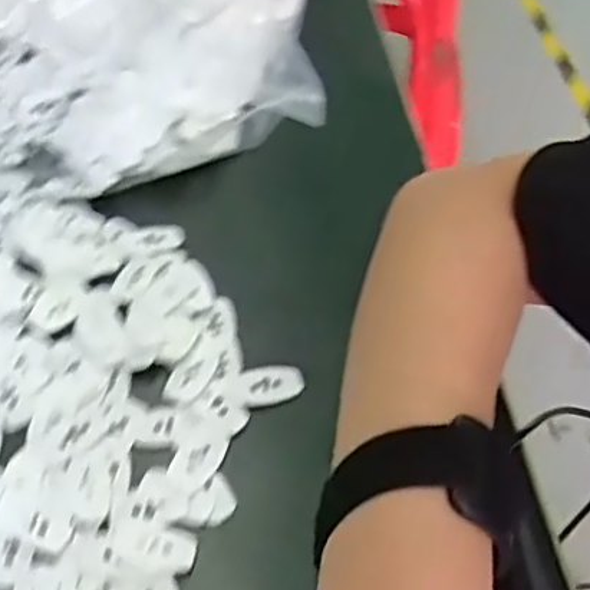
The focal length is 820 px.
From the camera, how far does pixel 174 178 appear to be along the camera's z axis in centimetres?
42.7

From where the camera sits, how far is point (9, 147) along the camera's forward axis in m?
0.436

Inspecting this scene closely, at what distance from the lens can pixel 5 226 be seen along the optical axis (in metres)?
0.399

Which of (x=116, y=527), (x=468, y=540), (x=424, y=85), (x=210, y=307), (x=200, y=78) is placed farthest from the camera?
(x=424, y=85)

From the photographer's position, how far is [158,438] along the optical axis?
335mm

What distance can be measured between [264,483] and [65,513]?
3.06 inches

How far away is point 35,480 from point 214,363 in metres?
0.089

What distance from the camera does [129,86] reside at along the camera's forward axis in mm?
440

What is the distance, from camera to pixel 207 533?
0.312 m

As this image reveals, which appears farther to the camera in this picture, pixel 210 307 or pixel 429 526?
pixel 210 307

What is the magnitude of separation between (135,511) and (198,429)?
0.136ft

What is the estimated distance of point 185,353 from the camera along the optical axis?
359 mm

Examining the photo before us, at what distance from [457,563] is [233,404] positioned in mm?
151

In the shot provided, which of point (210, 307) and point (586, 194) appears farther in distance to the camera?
point (210, 307)

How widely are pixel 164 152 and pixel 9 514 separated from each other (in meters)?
0.199

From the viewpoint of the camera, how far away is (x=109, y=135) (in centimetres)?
42.3

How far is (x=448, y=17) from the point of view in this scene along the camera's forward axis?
1.201 m

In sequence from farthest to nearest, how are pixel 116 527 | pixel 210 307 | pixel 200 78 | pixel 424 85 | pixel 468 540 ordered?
pixel 424 85, pixel 200 78, pixel 210 307, pixel 116 527, pixel 468 540

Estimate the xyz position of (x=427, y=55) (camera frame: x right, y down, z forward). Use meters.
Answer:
(0.199, -0.364, 1.258)

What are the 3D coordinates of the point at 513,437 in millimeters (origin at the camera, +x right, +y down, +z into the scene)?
(89, 59, 343)

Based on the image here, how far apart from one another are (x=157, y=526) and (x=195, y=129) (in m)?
0.220

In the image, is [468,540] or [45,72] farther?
[45,72]

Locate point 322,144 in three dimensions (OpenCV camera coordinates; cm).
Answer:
(1.4, -8.2, 44.9)
